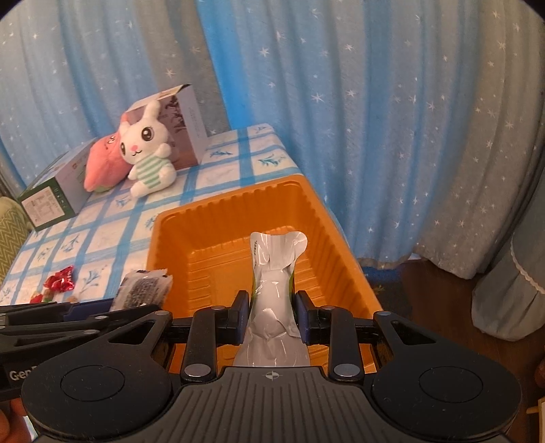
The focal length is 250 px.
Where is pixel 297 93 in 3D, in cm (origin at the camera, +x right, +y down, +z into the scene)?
(7.4, -39.9, 63.7)

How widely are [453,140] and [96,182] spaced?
1106mm

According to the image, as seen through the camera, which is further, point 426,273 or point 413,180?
point 426,273

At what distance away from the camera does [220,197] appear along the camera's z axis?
0.350 m

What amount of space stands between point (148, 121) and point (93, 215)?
0.267 meters

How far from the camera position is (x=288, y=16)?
0.473m

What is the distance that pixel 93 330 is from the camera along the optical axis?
3.71 inches

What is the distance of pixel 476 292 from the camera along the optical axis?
0.925 metres

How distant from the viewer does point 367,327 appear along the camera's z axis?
0.285 feet

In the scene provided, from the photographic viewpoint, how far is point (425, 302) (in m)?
1.013

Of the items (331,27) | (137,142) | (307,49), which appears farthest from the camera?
(307,49)

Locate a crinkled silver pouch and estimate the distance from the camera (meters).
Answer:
(275, 273), 0.153 meters

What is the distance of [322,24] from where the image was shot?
0.487 m

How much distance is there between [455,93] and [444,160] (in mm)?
257

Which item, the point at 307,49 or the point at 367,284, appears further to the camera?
the point at 307,49

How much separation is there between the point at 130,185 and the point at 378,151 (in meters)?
0.744

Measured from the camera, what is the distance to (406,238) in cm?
102.9

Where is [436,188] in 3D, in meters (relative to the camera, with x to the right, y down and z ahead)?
(0.640, -0.184, 0.828)
